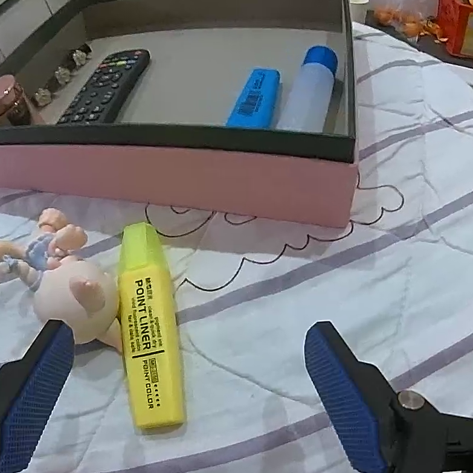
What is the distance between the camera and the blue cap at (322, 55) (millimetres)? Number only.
224
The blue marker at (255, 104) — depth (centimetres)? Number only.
21.8
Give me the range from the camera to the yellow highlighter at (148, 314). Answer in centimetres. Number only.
16.3
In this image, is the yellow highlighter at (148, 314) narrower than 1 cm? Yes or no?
no
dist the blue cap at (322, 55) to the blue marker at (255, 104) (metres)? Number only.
0.067
